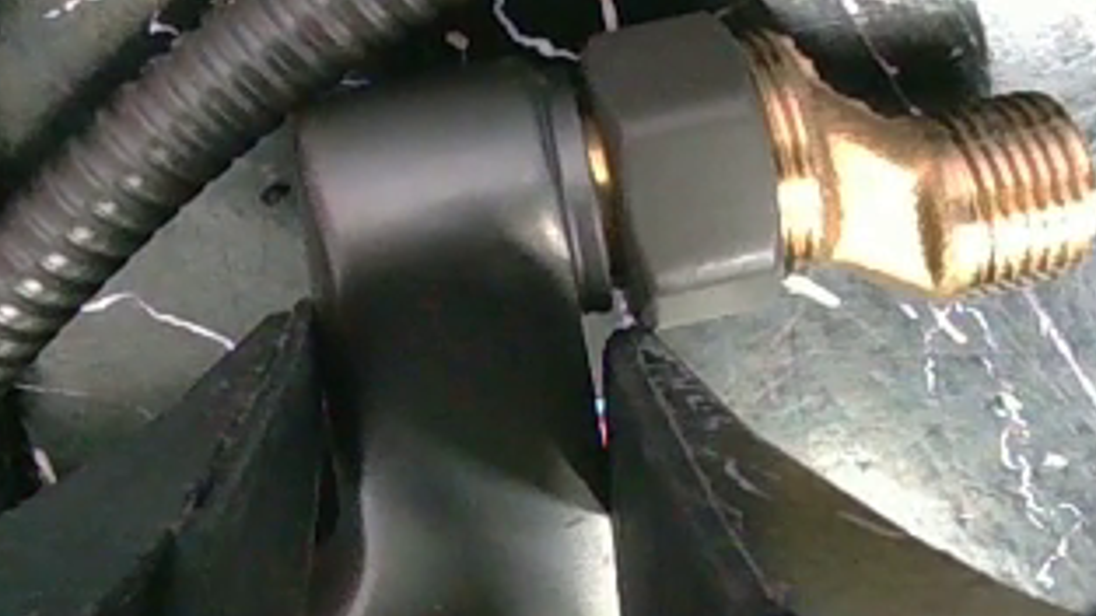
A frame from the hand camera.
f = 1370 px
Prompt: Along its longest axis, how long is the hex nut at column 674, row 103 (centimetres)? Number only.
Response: 2.9

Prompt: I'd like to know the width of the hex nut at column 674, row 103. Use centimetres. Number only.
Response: 1.5

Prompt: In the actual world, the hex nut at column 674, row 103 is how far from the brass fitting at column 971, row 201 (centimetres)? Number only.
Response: 3.2

